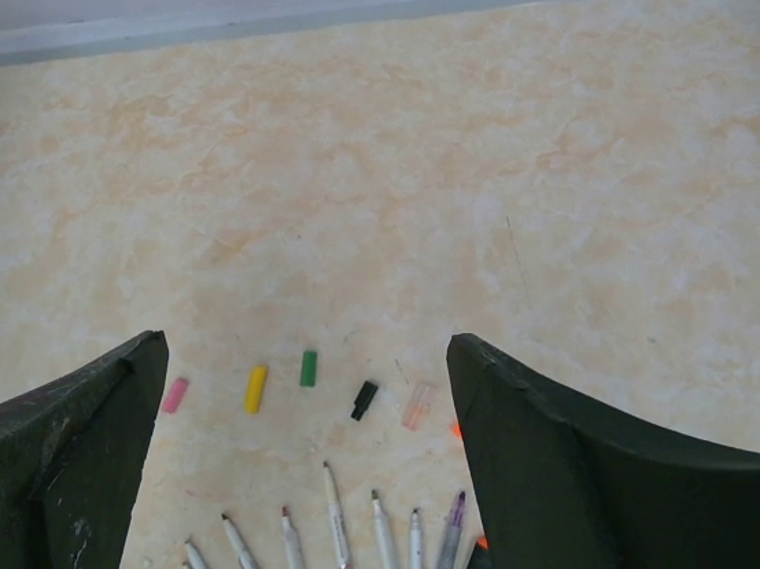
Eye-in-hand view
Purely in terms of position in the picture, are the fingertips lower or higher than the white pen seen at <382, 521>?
higher

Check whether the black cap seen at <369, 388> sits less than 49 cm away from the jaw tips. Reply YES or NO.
YES

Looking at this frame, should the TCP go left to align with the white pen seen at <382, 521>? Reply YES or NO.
NO

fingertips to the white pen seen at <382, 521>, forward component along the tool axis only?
0.039 m

